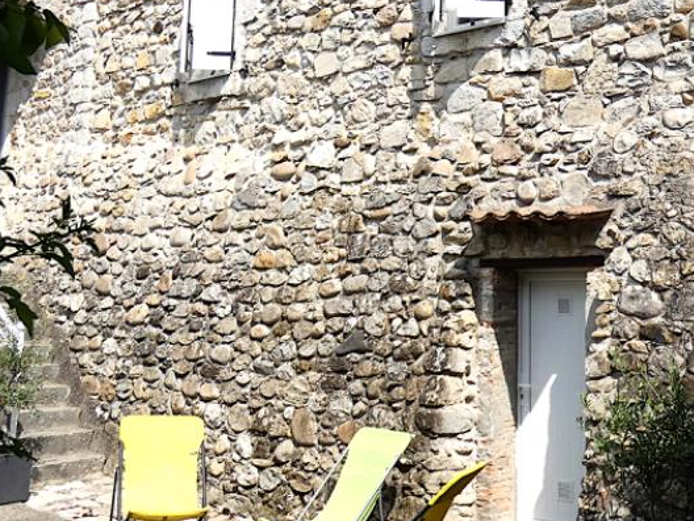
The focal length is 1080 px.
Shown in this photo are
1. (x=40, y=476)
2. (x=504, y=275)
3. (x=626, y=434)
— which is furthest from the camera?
(x=40, y=476)

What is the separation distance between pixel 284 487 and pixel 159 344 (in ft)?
5.43

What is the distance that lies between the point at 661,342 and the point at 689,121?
3.52 feet

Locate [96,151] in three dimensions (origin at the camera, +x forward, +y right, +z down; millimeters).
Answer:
(8933, -2002, -894)

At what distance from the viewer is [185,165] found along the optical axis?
803 cm

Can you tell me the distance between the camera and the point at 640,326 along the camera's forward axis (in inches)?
205

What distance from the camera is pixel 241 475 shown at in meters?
7.28

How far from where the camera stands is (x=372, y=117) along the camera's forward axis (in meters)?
6.65

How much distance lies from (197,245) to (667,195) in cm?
376

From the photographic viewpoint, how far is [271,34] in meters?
7.43

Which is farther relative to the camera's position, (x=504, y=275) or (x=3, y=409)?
(x=3, y=409)

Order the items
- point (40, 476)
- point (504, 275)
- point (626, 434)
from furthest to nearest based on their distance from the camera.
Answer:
point (40, 476)
point (504, 275)
point (626, 434)

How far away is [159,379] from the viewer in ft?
26.3

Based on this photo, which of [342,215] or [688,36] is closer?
[688,36]

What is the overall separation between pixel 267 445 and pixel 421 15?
2.89 metres

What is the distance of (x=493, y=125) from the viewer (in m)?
5.94

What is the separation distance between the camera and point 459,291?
6097 mm

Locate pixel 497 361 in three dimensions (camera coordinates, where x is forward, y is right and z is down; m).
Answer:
(6.12, 0.85, 0.56)

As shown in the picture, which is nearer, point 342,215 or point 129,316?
point 342,215

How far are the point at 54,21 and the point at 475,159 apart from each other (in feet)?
14.9

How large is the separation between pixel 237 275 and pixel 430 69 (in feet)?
6.85

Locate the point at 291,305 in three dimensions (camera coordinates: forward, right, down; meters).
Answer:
(7.09, -0.35, 0.28)

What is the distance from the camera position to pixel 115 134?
8.76 m
